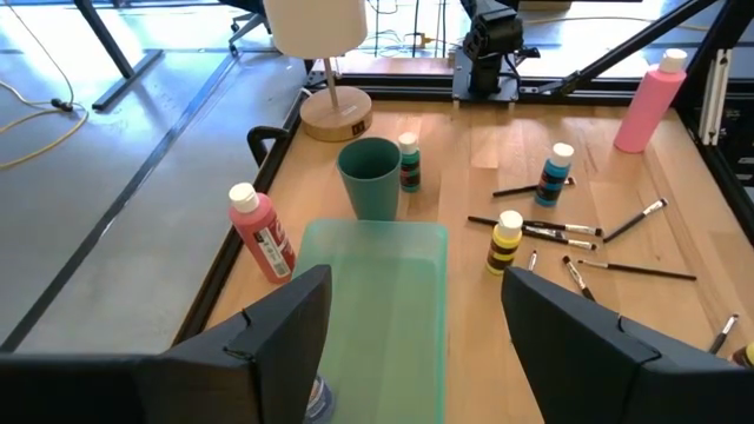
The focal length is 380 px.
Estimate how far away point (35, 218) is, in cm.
187.1
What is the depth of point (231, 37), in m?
2.84
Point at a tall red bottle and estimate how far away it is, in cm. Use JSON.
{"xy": [252, 213], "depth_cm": 43.2}
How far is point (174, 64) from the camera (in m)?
2.80
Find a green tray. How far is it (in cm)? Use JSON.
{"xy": [383, 357], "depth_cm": 45.5}
